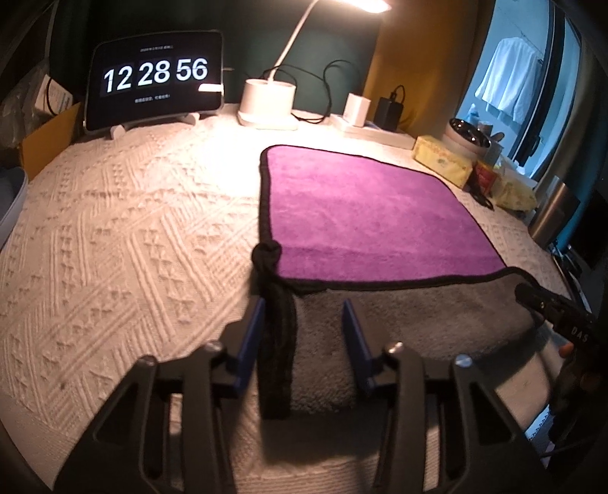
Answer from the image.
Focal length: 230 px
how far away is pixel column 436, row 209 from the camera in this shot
26.2 centimeters.
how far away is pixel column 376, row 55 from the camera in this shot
35.2 centimeters.
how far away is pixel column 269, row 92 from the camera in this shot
33.2 centimeters.
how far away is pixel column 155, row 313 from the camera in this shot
10.9 centimeters.
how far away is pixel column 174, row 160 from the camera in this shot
22.2 centimeters.
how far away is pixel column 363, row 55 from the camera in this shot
34.6 centimeters.
